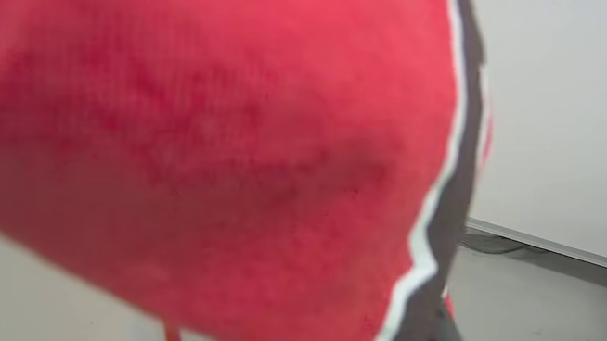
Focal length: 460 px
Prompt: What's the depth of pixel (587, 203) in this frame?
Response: Around 62.5 centimetres

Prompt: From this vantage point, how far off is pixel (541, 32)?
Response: Around 54.6 centimetres

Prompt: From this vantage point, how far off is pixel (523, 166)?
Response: Around 64.6 centimetres

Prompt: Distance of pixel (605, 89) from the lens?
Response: Around 53.9 centimetres

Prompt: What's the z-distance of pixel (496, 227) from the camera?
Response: Around 72.6 centimetres

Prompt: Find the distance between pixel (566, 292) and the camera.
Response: Around 69.7 centimetres

